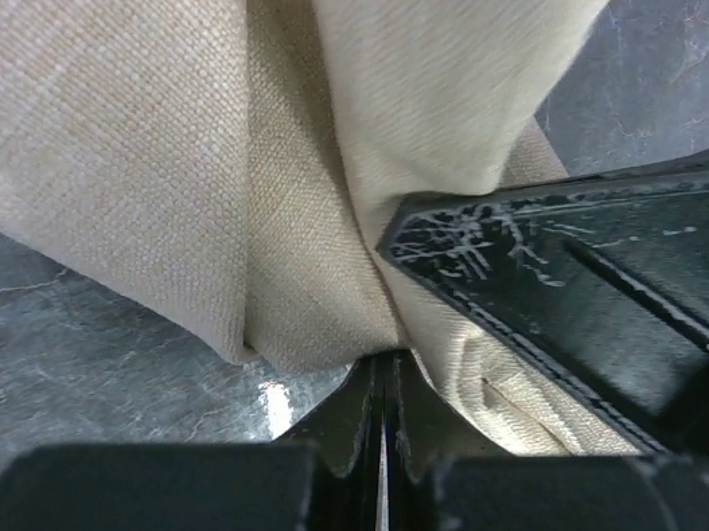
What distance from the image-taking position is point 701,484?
30 millimetres

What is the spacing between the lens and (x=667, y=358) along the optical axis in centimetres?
9.2

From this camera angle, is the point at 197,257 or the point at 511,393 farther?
the point at 511,393

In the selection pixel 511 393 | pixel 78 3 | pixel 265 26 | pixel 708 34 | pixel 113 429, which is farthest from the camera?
pixel 708 34

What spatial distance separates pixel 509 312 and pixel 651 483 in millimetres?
68

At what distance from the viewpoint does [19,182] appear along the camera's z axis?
0.286ft

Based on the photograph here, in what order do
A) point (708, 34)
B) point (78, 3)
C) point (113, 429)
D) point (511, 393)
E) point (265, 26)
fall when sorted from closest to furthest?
point (78, 3)
point (265, 26)
point (113, 429)
point (511, 393)
point (708, 34)

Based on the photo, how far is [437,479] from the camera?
0.033 m

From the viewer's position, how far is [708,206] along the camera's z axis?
81mm

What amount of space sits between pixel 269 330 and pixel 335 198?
0.035m

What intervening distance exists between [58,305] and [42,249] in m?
0.016

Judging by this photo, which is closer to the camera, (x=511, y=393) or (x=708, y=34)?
(x=511, y=393)

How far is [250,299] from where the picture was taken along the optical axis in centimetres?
11.9

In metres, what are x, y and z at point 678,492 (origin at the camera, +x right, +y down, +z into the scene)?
(0.020, 0.014, 0.030)

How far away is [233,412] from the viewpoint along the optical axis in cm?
13.8

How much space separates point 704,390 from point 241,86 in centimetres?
9.9

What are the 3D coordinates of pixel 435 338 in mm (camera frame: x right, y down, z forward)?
(20, 18, 129)

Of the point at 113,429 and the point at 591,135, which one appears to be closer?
the point at 113,429

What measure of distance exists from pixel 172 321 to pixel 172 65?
0.058 metres

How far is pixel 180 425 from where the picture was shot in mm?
132

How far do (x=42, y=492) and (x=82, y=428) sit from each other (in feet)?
0.326

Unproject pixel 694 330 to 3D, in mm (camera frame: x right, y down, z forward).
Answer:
(61, 11, 89)

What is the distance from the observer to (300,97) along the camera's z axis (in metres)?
0.107
